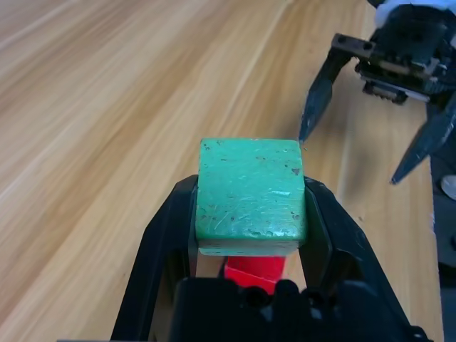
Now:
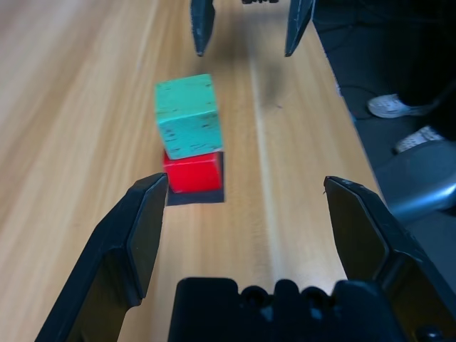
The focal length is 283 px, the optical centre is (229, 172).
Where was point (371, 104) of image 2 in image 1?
[448, 180]
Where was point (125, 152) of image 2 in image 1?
hidden
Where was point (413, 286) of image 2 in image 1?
on the gripper
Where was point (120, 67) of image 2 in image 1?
[212, 103]
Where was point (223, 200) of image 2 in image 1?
hidden
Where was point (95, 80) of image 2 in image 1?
[184, 110]
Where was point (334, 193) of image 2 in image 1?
on the gripper
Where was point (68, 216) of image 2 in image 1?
[117, 261]
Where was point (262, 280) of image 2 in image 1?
out of view
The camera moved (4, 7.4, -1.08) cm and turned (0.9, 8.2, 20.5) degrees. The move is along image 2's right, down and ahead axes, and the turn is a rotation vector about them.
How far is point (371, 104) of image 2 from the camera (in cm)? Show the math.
In image 1: (448, 180)
Lens distortion: small
Without the rotation = (448, 180) rotated by (-0.9, -8.2, -20.5) degrees = (381, 120)
Parallax in y = 120 - 104 = 16 px
Pixels from centre = 120 - 172 = -52 px
Depth = (focal length · move down - pixels from centre · move ahead) / parallax = (283 · 7.4 - (-52) · (-1.08)) / 16 = (2094.2 - 56.16) / 16 = 2038.04 / 16 = 127.4 cm
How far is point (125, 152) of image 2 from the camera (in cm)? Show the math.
In image 1: hidden, so can't triangulate
Depth by eye ≈ 26.5 cm
